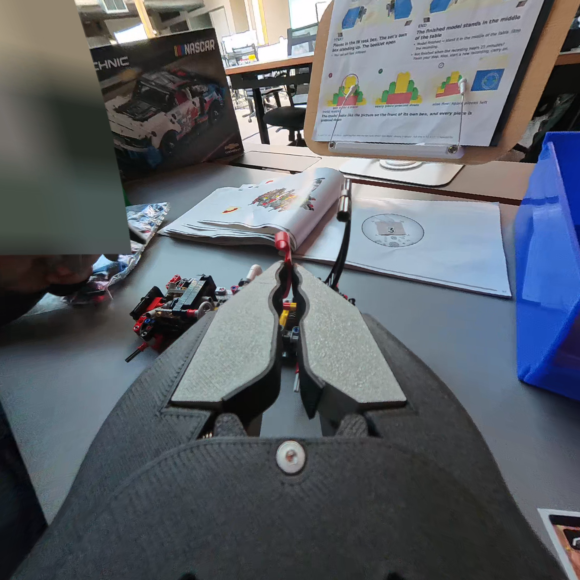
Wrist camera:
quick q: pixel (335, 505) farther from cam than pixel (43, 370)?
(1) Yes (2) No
2
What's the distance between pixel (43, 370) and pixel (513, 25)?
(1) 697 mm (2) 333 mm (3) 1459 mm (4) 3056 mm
1
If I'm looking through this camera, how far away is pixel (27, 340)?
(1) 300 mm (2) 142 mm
1
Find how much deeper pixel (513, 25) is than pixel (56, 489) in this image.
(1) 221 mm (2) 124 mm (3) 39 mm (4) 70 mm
2
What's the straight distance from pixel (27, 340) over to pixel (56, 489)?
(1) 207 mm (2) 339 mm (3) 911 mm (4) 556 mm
1
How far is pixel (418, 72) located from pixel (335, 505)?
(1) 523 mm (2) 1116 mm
1
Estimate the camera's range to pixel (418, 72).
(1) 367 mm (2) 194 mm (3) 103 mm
1
